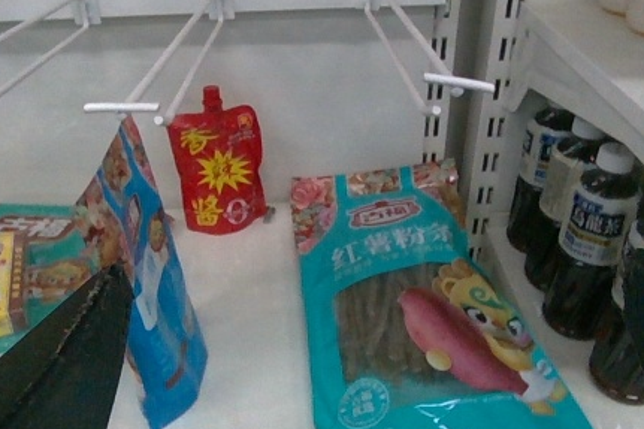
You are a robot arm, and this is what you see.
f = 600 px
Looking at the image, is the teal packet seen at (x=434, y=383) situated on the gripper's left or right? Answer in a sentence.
For alignment with the teal packet seen at (x=434, y=383), the direction of travel is right.

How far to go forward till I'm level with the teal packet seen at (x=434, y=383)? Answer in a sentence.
The approach depth from the fingertips to the teal packet seen at (x=434, y=383) is about 227 mm.

